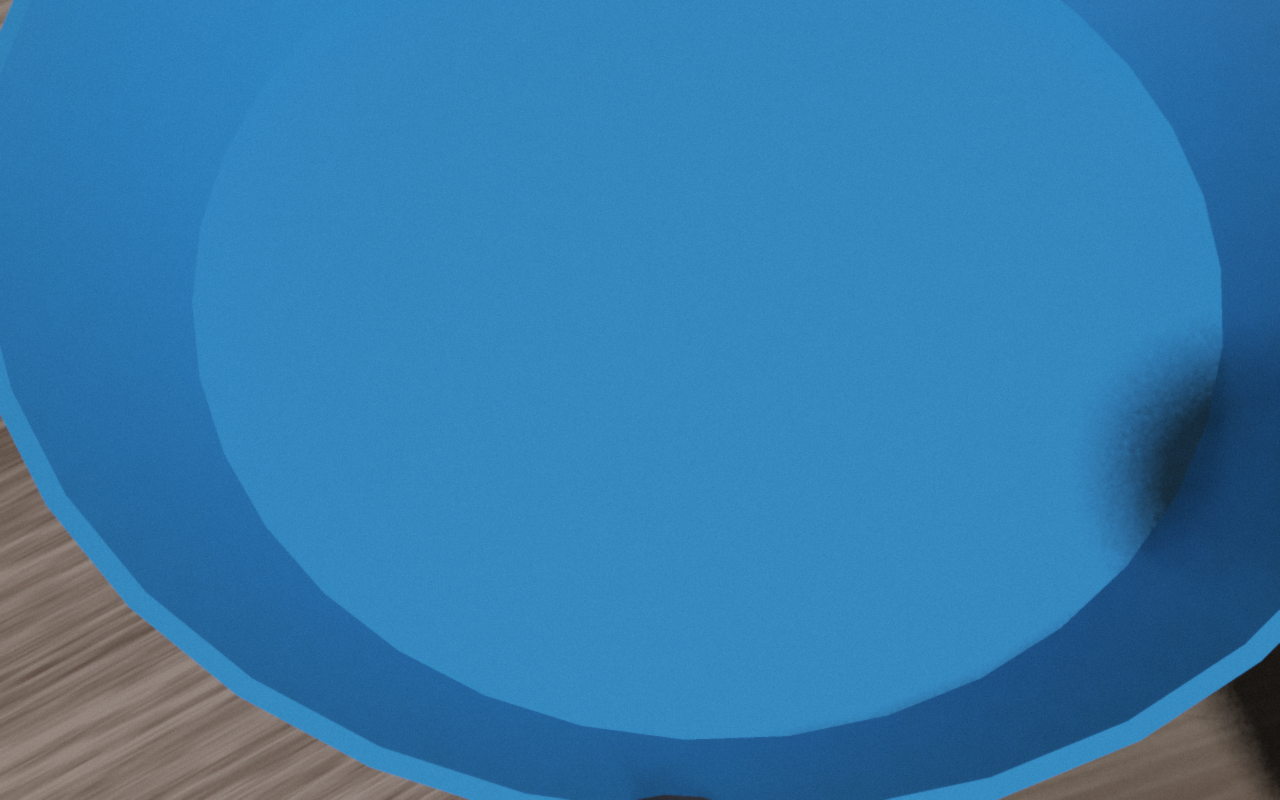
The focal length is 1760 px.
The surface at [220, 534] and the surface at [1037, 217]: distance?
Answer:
156 mm
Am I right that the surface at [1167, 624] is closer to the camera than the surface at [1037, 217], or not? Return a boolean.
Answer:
true
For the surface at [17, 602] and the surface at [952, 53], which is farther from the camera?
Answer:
the surface at [952, 53]
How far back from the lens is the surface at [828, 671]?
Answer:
280 mm
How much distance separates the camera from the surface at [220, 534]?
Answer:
277 mm
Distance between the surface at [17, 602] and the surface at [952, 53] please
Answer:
200 mm
